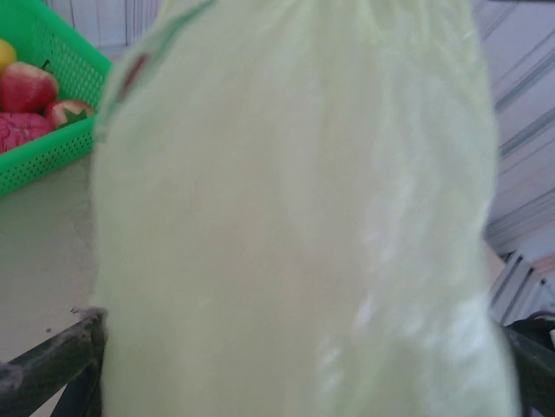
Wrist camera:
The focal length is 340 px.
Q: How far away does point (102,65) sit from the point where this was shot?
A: I'd estimate 42.4 centimetres.
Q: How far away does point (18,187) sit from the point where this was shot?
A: I'd estimate 39.6 centimetres.
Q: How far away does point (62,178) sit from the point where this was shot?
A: I'd estimate 42.9 centimetres.
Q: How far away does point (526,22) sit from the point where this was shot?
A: I'd estimate 55.2 centimetres.
